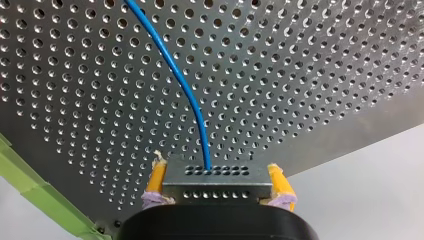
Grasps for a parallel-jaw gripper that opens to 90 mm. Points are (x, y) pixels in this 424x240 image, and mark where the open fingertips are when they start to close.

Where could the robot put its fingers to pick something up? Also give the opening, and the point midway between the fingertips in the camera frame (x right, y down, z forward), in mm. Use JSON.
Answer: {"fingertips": [[146, 51], [181, 23]], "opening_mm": 25, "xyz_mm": [-28, -50, 167]}

